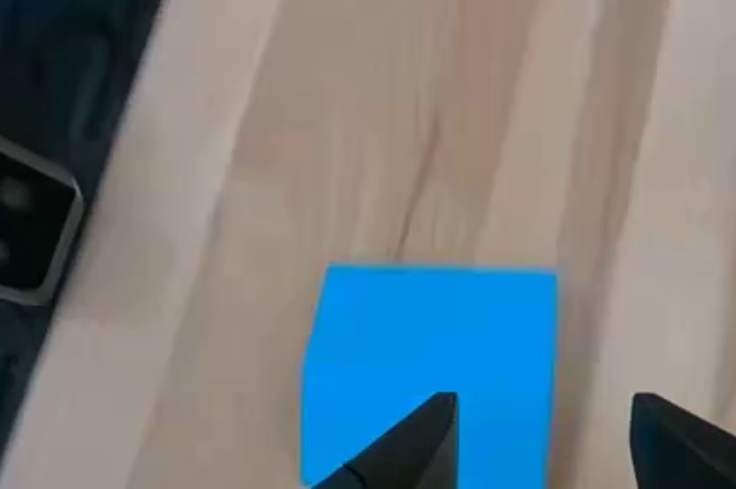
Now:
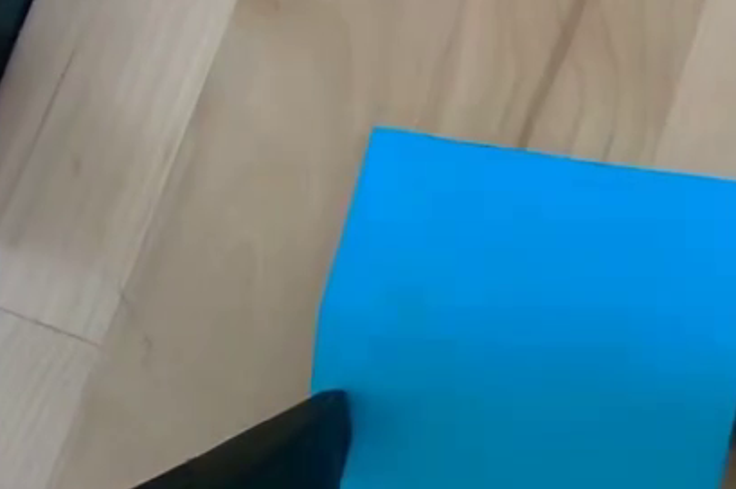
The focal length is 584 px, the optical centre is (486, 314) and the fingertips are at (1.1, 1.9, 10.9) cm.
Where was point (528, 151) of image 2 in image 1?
[416, 269]
